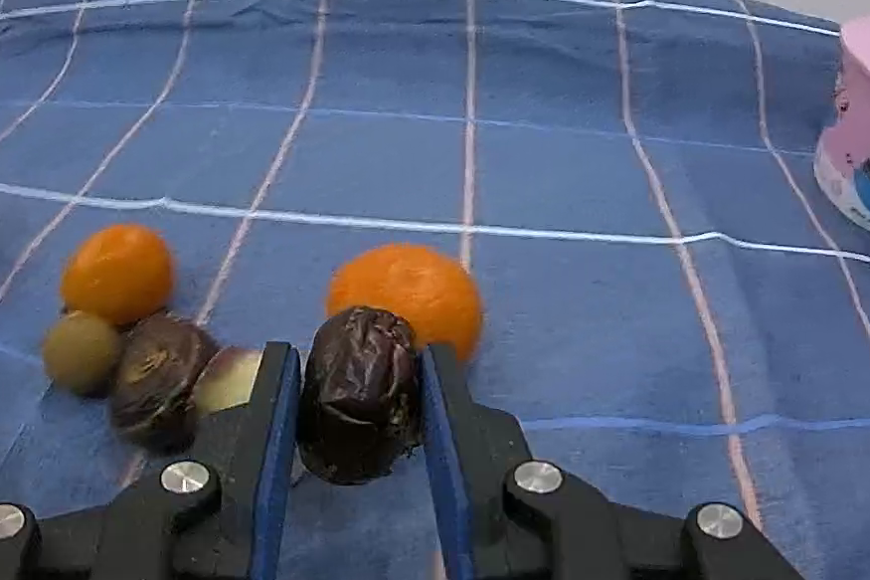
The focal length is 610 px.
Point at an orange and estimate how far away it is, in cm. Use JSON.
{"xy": [415, 282], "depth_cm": 17.2}
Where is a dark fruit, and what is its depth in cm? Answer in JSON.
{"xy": [359, 417], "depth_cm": 10.6}
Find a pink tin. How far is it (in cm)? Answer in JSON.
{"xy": [862, 165], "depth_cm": 22.2}
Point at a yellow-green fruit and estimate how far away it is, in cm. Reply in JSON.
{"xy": [84, 344], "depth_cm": 17.3}
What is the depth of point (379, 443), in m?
0.108
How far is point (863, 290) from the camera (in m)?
0.195
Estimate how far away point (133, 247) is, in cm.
19.6
